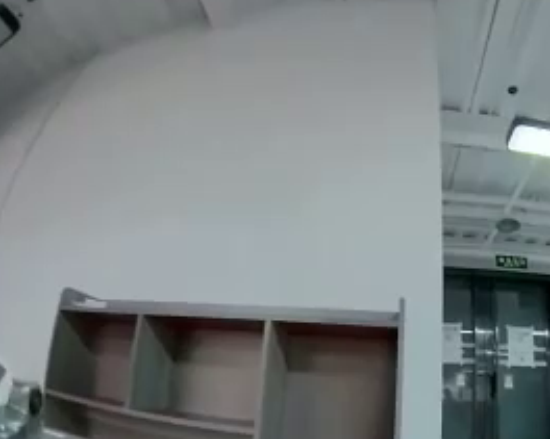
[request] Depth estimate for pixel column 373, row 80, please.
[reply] 109.9 centimeters.
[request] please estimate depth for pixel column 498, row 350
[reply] 259.9 centimeters.
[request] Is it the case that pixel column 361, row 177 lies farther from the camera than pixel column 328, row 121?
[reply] No.
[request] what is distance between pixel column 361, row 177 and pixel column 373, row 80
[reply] 45.5 centimeters.
